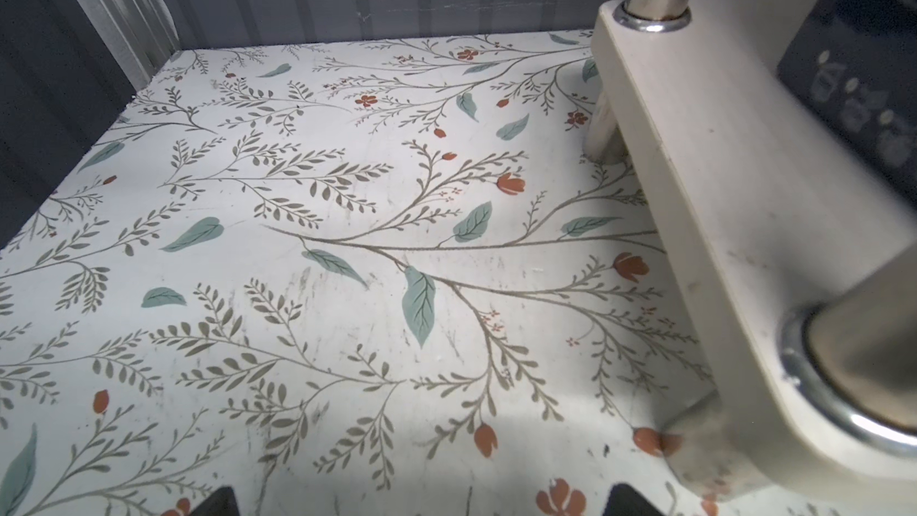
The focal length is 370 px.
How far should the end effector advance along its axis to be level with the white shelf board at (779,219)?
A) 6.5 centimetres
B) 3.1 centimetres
B) 3.1 centimetres
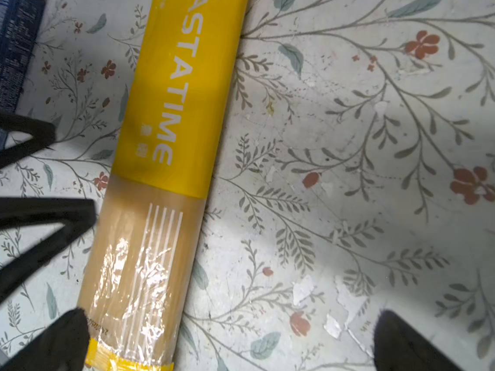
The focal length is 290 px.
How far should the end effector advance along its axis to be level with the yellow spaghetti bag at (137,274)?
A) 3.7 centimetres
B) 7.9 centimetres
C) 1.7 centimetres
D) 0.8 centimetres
B) 7.9 centimetres
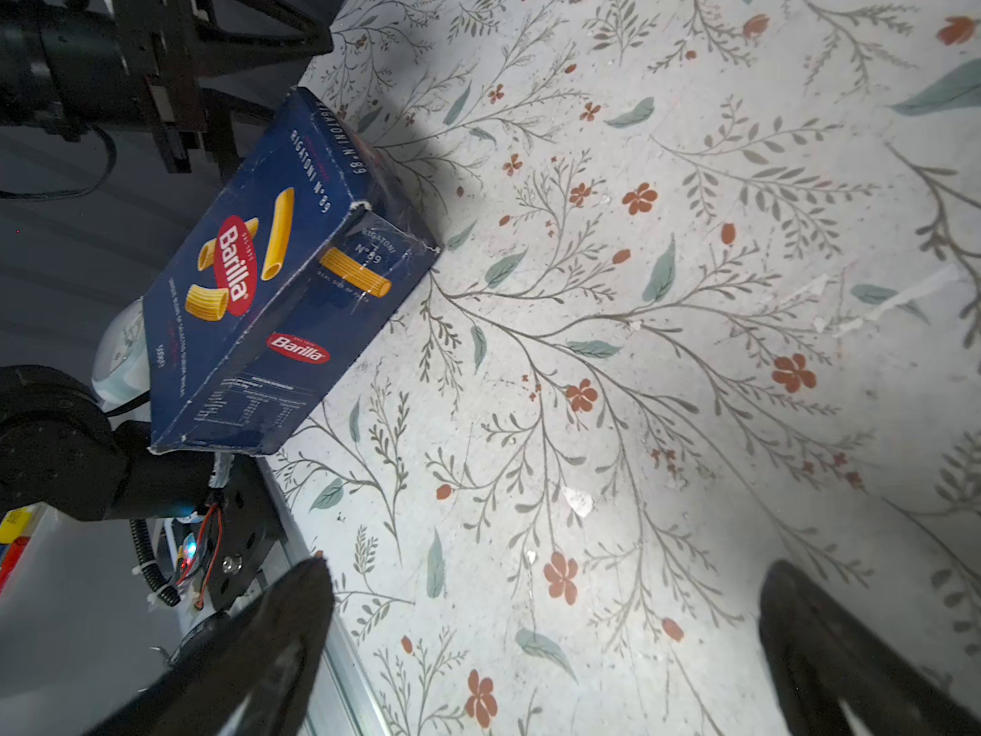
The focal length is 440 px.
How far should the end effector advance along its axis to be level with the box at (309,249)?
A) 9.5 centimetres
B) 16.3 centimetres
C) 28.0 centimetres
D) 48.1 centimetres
B) 16.3 centimetres
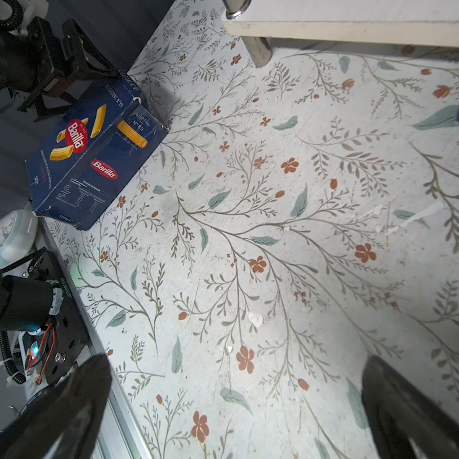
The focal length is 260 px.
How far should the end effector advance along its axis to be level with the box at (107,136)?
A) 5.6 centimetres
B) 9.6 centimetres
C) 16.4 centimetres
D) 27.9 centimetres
D) 27.9 centimetres
